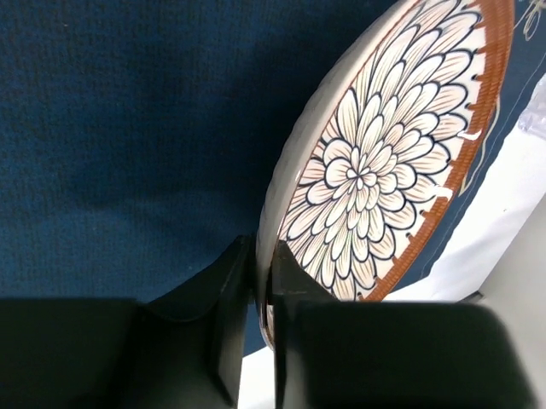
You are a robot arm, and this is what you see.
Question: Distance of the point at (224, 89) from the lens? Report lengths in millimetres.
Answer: 137 mm, roughly.

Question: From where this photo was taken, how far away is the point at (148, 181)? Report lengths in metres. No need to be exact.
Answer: It's about 0.14 m away.

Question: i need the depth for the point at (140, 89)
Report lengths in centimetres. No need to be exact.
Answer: 12 cm.

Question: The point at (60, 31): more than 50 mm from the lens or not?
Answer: Yes.

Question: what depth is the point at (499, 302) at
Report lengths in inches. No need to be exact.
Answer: Roughly 27 in.

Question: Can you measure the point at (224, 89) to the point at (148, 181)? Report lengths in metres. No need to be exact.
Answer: Approximately 0.05 m.

